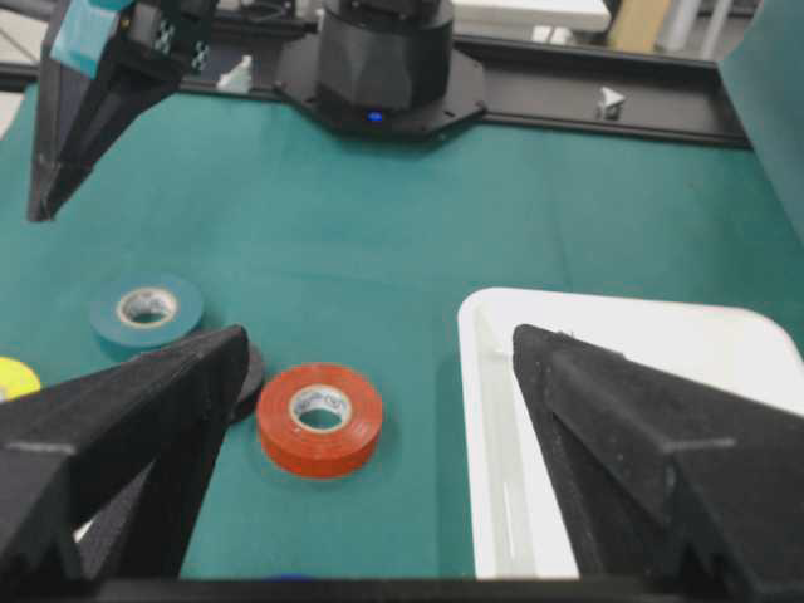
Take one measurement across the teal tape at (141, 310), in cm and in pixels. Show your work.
Physical span ≈ 6.9 cm
Opposite edges: (91, 311), (202, 311)
Span in pixels = 202 − 91 = 111 px
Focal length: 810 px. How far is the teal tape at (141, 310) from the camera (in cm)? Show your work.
Distance = focal length × physical span ÷ span in pixels = 810 × 6.9 ÷ 111 = 50.4 cm
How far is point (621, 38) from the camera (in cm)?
250.1
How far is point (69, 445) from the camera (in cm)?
8.9
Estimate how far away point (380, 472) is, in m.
0.462
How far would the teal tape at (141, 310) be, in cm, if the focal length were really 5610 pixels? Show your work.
Distance = focal length × physical span ÷ span in pixels = 5610 × 6.9 ÷ 111 = 348.7 cm
